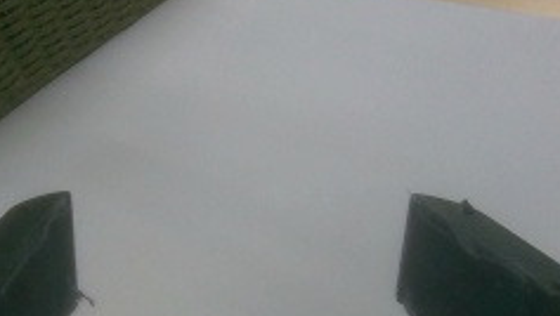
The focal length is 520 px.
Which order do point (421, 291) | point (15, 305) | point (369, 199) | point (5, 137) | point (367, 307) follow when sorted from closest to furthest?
1. point (15, 305)
2. point (421, 291)
3. point (367, 307)
4. point (369, 199)
5. point (5, 137)

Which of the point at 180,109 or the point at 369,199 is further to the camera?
the point at 180,109

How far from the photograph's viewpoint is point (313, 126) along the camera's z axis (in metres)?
0.346

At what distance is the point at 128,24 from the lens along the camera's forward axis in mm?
468

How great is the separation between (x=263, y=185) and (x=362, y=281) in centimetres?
8.5

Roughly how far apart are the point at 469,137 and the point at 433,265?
252 mm

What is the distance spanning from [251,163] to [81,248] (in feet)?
0.379

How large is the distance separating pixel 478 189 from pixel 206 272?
0.153m

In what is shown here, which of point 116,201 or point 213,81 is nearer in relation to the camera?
point 116,201

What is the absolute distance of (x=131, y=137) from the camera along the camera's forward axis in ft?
1.151

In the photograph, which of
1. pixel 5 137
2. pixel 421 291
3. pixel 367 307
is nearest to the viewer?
pixel 421 291

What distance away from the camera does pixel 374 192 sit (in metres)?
0.300

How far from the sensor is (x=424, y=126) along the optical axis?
0.339 m

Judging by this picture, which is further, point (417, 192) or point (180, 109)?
point (180, 109)

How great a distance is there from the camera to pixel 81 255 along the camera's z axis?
0.901 ft

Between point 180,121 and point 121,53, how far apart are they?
4.78 inches

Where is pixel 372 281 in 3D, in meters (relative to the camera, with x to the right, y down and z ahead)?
(0.043, 0.060, 0.256)

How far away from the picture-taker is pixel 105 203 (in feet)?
0.999

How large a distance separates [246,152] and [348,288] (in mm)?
116

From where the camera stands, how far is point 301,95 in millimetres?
372

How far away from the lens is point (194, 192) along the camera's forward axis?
12.12 inches

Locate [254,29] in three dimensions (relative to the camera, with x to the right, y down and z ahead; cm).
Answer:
(-2.4, -10.9, 44.6)

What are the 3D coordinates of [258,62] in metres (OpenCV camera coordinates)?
(-0.018, -0.074, 0.407)
